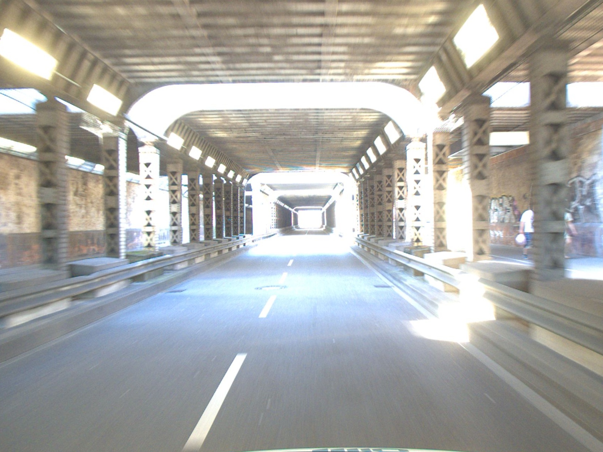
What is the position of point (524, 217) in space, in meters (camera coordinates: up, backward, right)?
(0.27, -19.30, 7.19)

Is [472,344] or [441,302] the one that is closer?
[472,344]

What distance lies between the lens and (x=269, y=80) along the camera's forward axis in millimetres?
14549

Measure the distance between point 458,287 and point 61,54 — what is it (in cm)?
836

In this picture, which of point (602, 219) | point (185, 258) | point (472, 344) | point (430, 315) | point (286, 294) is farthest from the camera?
point (185, 258)

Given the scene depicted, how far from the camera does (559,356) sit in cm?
605

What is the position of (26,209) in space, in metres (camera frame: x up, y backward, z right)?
(0.58, -23.50, -10.38)

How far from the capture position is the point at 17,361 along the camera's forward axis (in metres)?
7.76

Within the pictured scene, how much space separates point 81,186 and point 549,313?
85.5 feet

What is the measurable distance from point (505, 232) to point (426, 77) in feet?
53.3

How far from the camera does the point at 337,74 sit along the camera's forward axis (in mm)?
13951

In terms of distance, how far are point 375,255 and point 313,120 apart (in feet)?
20.5

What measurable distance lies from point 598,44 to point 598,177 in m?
1.42

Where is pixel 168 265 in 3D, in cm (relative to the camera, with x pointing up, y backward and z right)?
(-107, -1736, -375)

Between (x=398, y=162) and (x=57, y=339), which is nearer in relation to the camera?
(x=57, y=339)

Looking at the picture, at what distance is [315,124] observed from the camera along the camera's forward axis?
69.0 ft

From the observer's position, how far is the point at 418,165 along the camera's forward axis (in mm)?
17583

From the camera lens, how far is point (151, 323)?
396 inches

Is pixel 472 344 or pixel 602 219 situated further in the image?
pixel 472 344

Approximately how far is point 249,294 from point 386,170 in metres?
12.1

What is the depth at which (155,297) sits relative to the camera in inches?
556

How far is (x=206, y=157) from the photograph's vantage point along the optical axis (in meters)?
25.4

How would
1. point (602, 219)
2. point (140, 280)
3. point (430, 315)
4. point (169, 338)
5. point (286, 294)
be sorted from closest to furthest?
point (602, 219) → point (169, 338) → point (430, 315) → point (286, 294) → point (140, 280)
